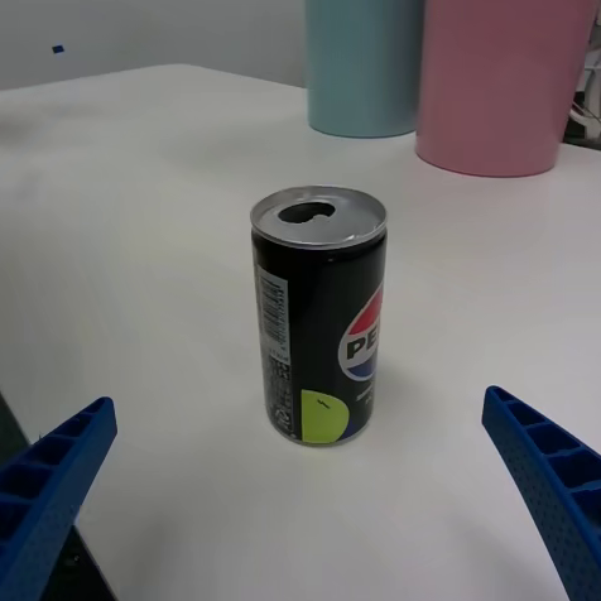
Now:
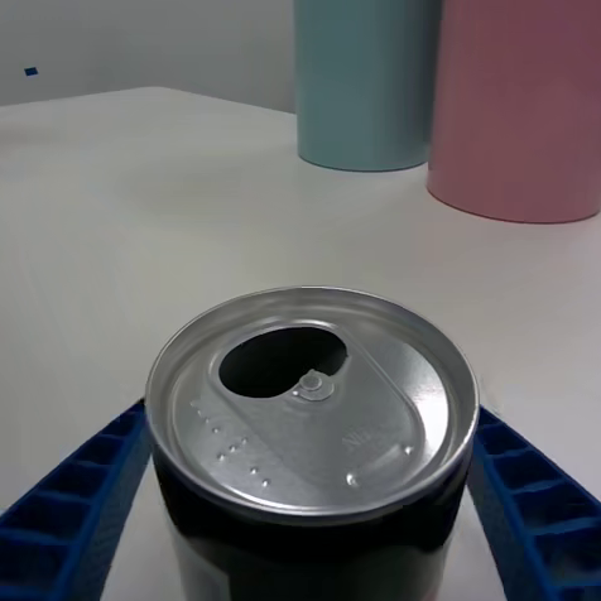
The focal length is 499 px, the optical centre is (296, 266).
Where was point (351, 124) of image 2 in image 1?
[353, 98]
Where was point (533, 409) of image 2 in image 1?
[468, 292]
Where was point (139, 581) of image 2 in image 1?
[221, 370]
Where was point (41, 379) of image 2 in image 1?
[136, 278]
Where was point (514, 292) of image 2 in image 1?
[470, 224]
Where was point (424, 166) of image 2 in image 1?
[413, 133]
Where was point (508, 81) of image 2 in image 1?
[473, 64]
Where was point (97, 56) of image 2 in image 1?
[118, 33]
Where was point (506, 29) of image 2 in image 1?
[471, 23]
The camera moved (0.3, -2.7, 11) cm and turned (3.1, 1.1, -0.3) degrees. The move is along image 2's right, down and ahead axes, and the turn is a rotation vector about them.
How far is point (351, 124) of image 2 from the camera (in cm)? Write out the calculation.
Match in image 1: (353, 98)
Lens distortion: small
Without the rotation = (353, 98) rotated by (-3.1, -1.1, 0.3) degrees = (343, 128)
Shift in x = 343 - 351 = -8 px, too small to triangulate
Estimated depth ≈ 48.5 cm
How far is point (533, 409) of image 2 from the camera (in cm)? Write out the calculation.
Match in image 1: (468, 292)
Lens distortion: small
Without the rotation = (468, 292) rotated by (-3.1, -1.1, 0.3) degrees = (458, 320)
Shift in y = 320 - 409 = -89 px
Pixels from centre = 320 - 266 = 54 px
Depth = (focal length · move down - pixels from centre · move ahead) / shift = (499 · (-2.7) - 54 · 11) / (-89) = (-1347.3 - 594) / (-89) = -1941.3 / (-89) = 21.8 cm
